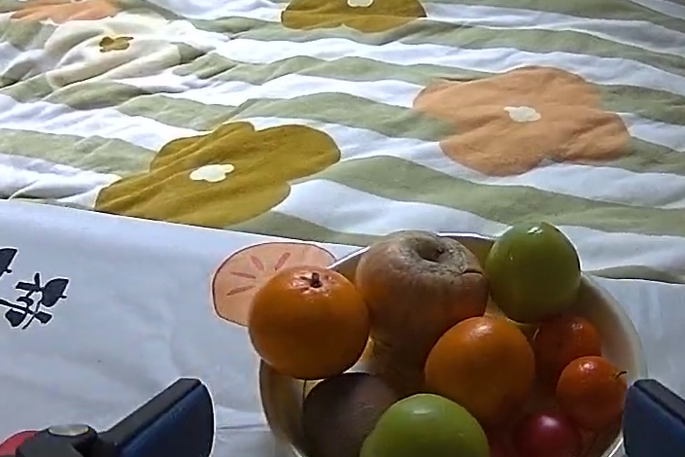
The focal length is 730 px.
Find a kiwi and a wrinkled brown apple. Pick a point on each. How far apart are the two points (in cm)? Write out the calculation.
Kiwi: at (340, 411), depth ≈ 33.5 cm
Wrinkled brown apple: at (421, 284), depth ≈ 36.5 cm
Difference in the image plane ≈ 7.0 cm
Depth difference = 36.5 - 33.5 = 3.0 cm
Total distance = sqrt(difference in the image plane^2 + depth difference^2) = sqrt(7.0^2 + 3.0^2) = 7.6 cm
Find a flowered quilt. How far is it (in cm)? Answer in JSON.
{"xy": [334, 104], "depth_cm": 98.8}
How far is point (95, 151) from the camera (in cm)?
94.8
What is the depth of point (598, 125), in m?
0.946
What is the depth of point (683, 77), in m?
1.048
